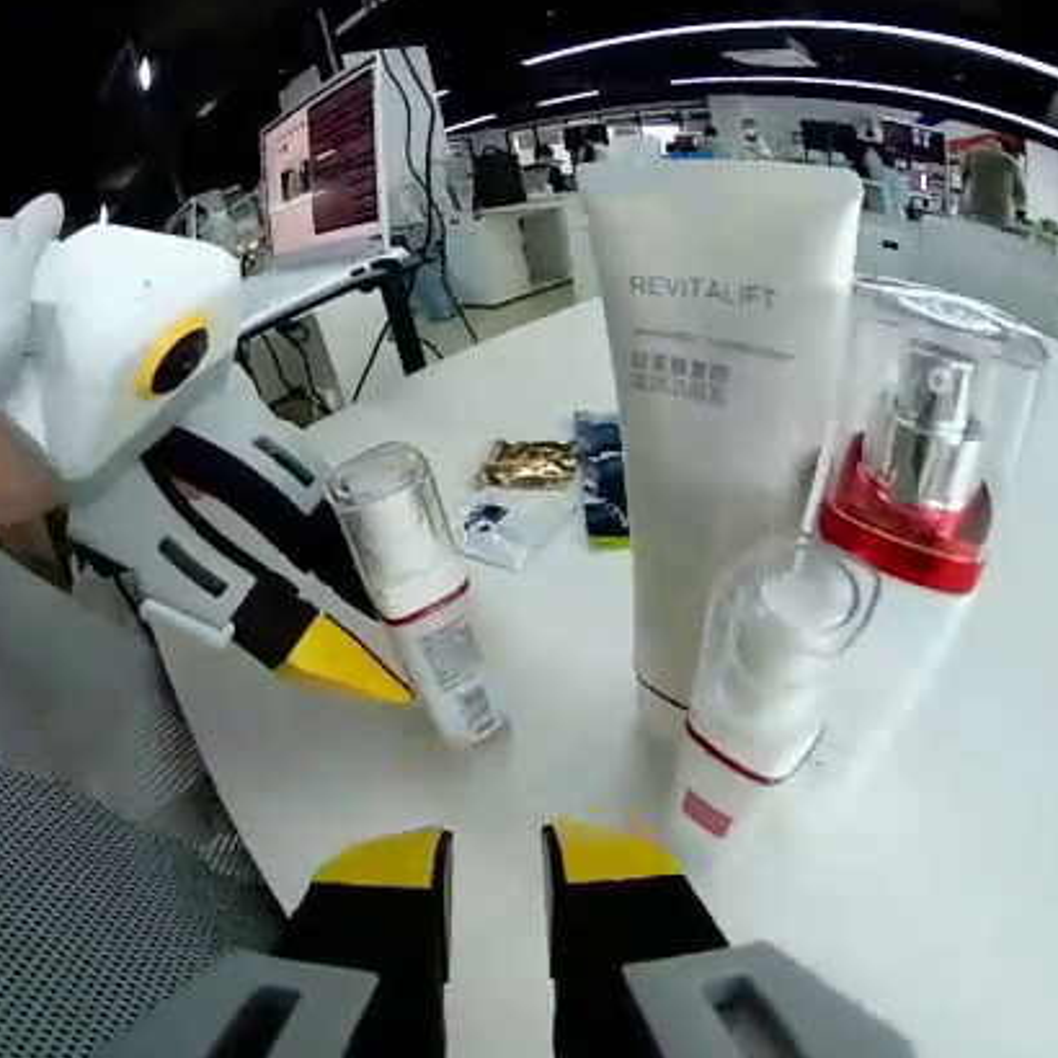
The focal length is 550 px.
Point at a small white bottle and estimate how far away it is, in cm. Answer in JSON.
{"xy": [383, 494], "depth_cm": 13.3}
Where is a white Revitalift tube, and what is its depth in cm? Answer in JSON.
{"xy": [726, 256], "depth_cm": 8.3}
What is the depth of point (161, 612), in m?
0.14
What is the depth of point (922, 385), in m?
0.07
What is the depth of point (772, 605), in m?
0.08
